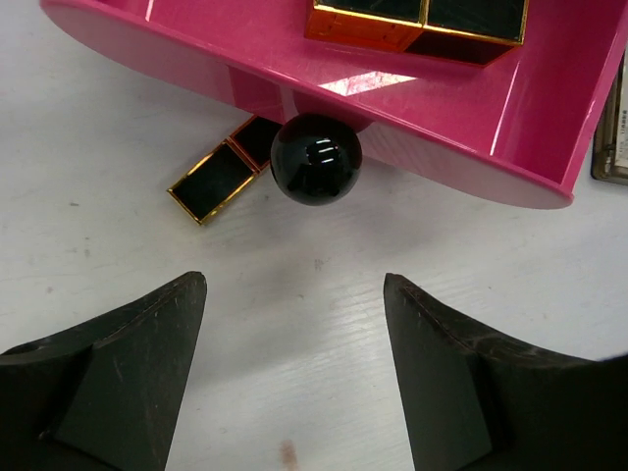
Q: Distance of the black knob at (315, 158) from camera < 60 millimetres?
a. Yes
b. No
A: b. No
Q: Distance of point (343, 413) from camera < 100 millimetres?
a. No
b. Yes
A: a. No
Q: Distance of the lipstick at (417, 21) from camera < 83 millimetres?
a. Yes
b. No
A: b. No
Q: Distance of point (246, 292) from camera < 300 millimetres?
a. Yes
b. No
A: a. Yes
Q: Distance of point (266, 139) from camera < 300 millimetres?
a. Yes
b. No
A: a. Yes
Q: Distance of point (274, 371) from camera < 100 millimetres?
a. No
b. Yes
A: a. No
